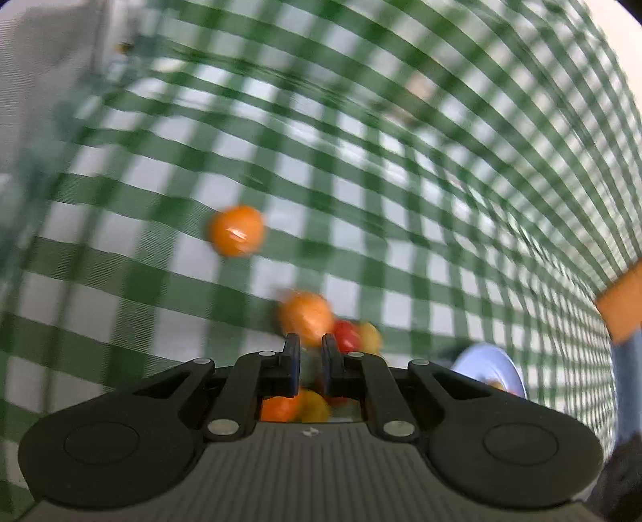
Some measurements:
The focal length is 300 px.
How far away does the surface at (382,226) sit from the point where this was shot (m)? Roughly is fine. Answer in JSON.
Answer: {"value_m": 0.30}
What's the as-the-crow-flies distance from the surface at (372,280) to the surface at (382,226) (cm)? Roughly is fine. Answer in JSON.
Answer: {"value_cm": 6}
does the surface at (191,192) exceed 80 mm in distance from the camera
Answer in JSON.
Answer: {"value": true}
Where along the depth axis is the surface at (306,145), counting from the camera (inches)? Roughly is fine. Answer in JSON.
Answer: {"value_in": 12}
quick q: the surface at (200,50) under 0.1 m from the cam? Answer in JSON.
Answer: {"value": false}
